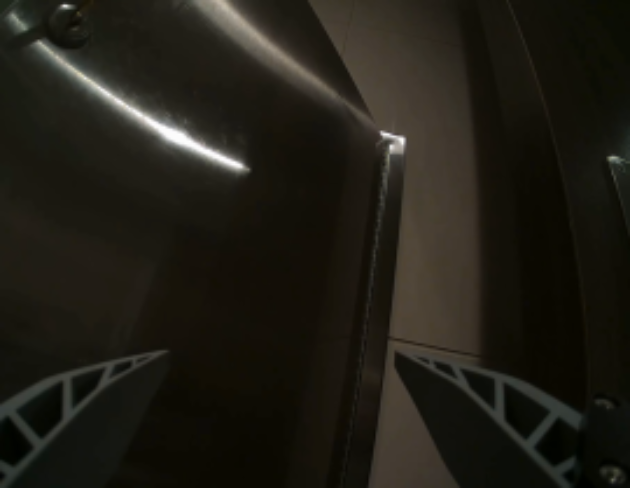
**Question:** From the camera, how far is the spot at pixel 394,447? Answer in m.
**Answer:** 0.332

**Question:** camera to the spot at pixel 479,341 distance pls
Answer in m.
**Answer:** 0.391

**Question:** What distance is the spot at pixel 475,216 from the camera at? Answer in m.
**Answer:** 0.471

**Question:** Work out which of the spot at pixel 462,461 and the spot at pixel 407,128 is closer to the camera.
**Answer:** spot at pixel 462,461

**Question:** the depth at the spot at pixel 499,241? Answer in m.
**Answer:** 0.455

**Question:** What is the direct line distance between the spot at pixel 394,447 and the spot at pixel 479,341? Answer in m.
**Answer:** 0.157

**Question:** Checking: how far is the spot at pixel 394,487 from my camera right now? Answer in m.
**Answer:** 0.314

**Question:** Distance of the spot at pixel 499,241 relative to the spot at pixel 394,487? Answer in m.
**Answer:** 0.331

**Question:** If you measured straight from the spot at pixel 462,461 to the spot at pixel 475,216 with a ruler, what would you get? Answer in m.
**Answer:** 0.445

